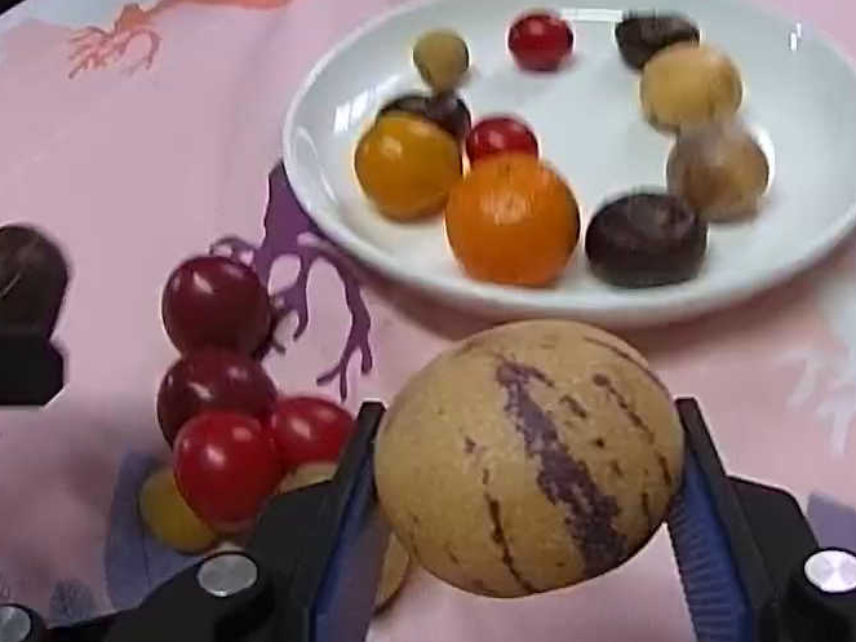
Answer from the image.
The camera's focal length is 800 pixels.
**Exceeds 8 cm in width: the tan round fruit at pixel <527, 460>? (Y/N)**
N

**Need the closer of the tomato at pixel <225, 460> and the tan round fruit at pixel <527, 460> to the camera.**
the tan round fruit

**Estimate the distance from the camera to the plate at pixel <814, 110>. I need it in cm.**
34.4 cm

